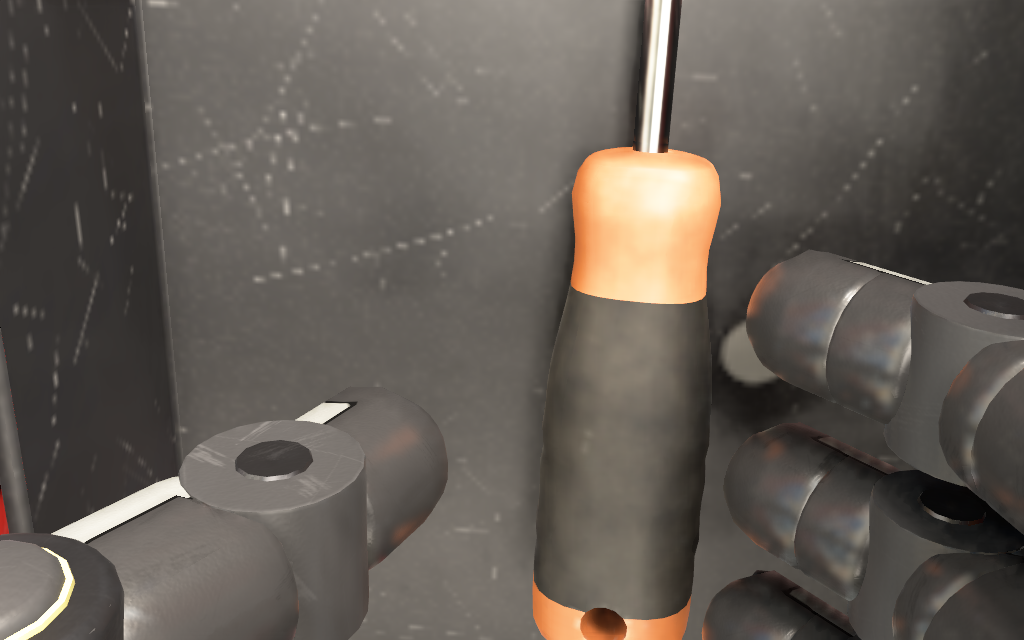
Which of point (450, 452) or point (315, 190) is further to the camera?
point (450, 452)

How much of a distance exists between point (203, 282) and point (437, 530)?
0.07 metres

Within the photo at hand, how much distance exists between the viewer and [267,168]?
177 mm

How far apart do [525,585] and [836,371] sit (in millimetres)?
107

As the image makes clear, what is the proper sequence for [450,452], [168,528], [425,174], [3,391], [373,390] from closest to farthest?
[168,528], [3,391], [373,390], [425,174], [450,452]

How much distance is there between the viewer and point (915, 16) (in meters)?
0.16

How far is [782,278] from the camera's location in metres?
0.14

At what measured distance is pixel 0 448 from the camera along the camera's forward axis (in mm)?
136

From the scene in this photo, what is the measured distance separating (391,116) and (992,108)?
111 mm

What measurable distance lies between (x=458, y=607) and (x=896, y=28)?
152 millimetres

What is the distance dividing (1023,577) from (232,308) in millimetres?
146

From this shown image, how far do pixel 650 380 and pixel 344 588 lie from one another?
63mm

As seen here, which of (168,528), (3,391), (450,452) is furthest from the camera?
(450,452)

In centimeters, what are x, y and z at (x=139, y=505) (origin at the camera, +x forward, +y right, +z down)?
(11.8, -4.8, 2.4)

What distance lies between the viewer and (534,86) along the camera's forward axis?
170mm

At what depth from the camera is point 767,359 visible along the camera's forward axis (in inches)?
5.47

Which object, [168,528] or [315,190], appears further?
[315,190]

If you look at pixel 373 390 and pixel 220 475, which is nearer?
pixel 220 475

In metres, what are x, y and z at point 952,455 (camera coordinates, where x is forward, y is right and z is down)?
(0.112, 0.054, 0.017)

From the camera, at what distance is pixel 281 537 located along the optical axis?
4.72 inches

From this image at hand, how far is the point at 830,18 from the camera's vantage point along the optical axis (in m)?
0.16

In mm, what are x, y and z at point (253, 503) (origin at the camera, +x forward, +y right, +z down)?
(120, -34, 24)

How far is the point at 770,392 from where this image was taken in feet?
0.63
